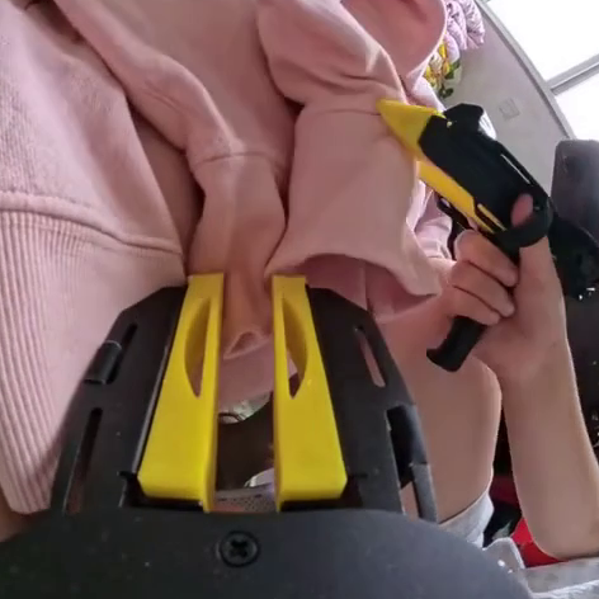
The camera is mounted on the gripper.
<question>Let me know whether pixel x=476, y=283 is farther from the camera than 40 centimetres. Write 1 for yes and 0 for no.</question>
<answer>0</answer>
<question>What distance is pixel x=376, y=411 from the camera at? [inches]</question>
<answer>3.1 inches.</answer>
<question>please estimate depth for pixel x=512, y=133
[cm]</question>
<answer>138.5 centimetres.</answer>
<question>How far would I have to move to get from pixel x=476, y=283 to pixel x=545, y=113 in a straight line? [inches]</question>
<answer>67.9 inches.</answer>
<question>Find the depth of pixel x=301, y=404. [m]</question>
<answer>0.079 metres.</answer>
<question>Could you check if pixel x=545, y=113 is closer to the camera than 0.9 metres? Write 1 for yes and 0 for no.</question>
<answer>0</answer>
